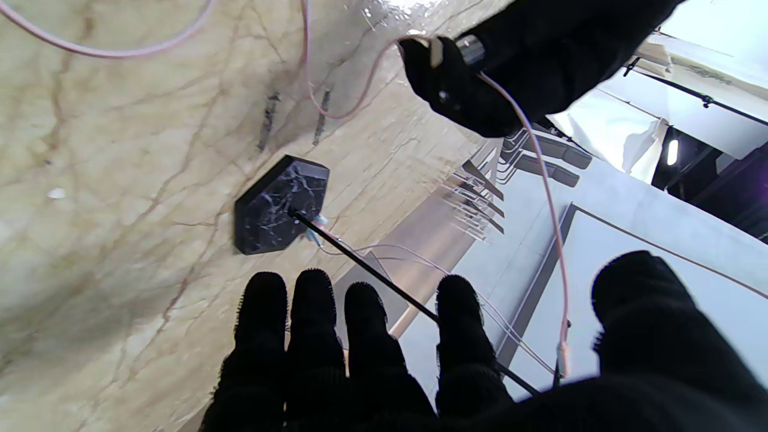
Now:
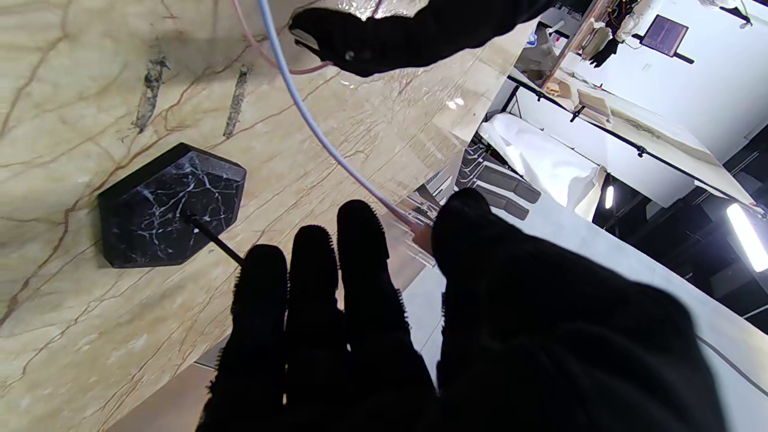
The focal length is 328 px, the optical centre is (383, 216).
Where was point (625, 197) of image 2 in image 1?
[691, 150]
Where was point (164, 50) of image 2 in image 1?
[276, 88]
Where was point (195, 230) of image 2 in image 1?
[296, 222]
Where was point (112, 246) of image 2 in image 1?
[244, 239]
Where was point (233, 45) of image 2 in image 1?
[320, 72]
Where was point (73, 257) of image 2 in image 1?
[218, 248]
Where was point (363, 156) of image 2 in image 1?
[415, 142]
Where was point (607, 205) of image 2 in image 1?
[670, 161]
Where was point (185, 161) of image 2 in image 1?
[290, 169]
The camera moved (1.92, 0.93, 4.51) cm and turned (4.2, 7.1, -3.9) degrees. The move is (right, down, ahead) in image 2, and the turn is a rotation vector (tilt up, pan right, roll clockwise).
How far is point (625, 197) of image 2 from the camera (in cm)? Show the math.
Same point in image 1: (691, 150)
Lens distortion: small
Corrected for the turn = (691, 150) rotated by (-4.2, -7.1, 3.9) degrees = (622, 197)
Parallax in x = 622 − 625 = -3 px, too small to triangulate
Depth by eye ≈ 402.0 cm
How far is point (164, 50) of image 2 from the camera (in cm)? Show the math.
Same point in image 1: (276, 88)
Lens distortion: small
Corrected for the turn = (276, 88) rotated by (-4.2, -7.1, 3.9) degrees = (241, 101)
Parallax in x = 241 − 164 = 77 px
Pixels from centre = 241 − 383 = -142 px
Depth = (focal length × move right − pixels from centre × move ahead) ÷ parallax = (328 × 1.92 − (-142) × 4.51) ÷ 77 = (629.76 − (-640.42)) ÷ 77 = 1270.18 ÷ 77 = 16.5 cm
